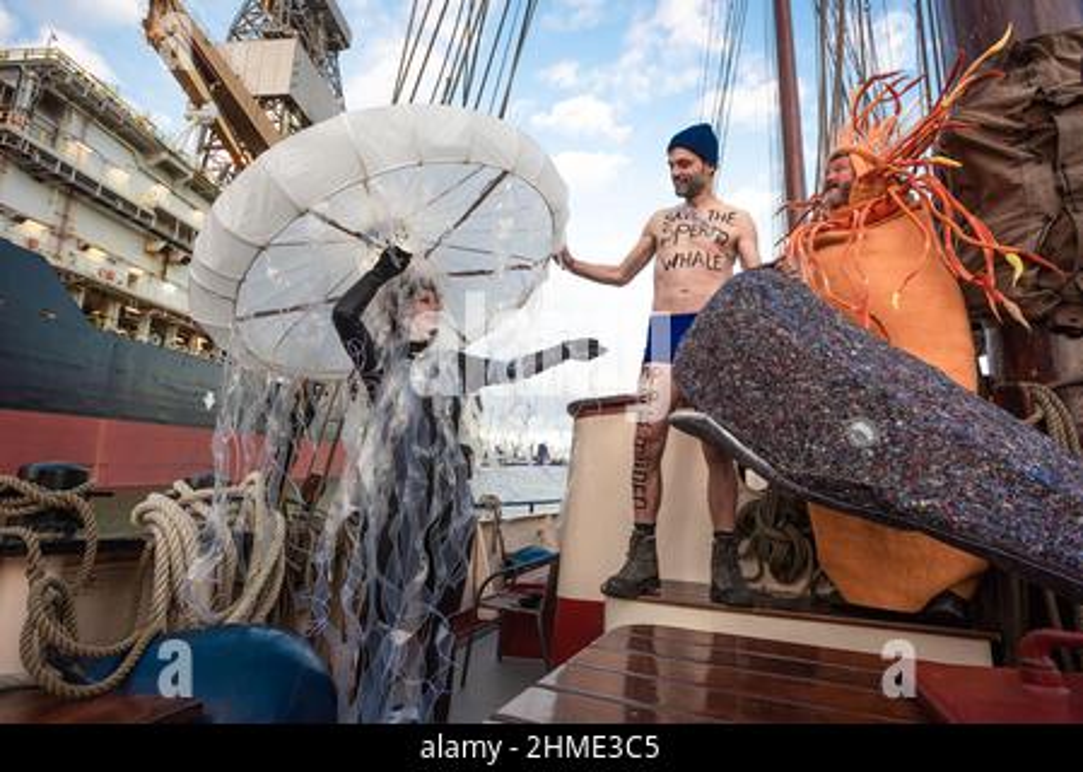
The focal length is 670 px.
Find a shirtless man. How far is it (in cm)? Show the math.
Position in the image: (676, 302)
Opposite edges: (657, 587), (691, 129)
Size in pixels = √((691 − 657)² + (587 − 129)²) = 459 px
True size ≈ 178.8 cm
Depth = focal length × true size / size in pixels = 670 × 178.8 / 459 = 261.0 cm
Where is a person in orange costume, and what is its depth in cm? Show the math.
Position in the image: (903, 307)
Opposite edges: (893, 80), (903, 611)
Size in pixels = √((903 − 893)² + (611 − 80)²) = 531 px
True size ≈ 174.3 cm
Depth = focal length × true size / size in pixels = 670 × 174.3 / 531 = 219.9 cm
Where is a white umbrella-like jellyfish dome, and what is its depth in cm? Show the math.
Position in the image: (399, 435)
Opposite edges: (341, 715), (389, 107)
Size in pixels = √((389 − 341)² + (715 − 107)²) = 610 px
True size ≈ 227.5 cm
Depth = focal length × true size / size in pixels = 670 × 227.5 / 610 = 249.9 cm
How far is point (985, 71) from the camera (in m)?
2.47
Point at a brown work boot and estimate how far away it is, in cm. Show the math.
Position in the image: (729, 572)
Opposite edges: (722, 534), (734, 604)
Size in pixels = √((734 − 722)² + (604 − 534)²) = 71 px
True size ≈ 23.8 cm
Depth = focal length × true size / size in pixels = 670 × 23.8 / 71 = 224.6 cm
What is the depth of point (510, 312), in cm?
305.1
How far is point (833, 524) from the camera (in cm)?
206.7
